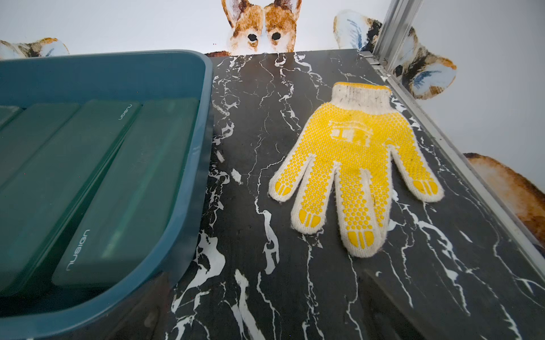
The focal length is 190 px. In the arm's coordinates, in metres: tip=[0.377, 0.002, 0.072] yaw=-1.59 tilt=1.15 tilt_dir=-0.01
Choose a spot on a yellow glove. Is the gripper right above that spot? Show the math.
Yellow glove: pixel (353, 164)
Going straight down, the gripper lands at: (267, 299)
Error right in the picture ≈ 0.091 m
Error up in the picture ≈ 0.112 m
Picture right, in the arm's axes = (cos(yaw), sin(yaw)) = (cos(-1.59), sin(-1.59)) = (-0.019, -1.000)
Picture up, in the arm's axes = (-sin(yaw), cos(yaw)) = (1.000, -0.019)
Move = error right × picture right + error up × picture up = 0.091 × (-0.019, -1.000) + 0.112 × (1.000, -0.019) = (0.110, -0.093) m
Target = tip + move = (0.377, 0.002) + (0.110, -0.093) = (0.487, -0.091) m
Distance to move = √(0.110² + (-0.093)²) = 0.144 m
Lined up (within 0.02 m)? 0.144 ≥ 0.02, so no
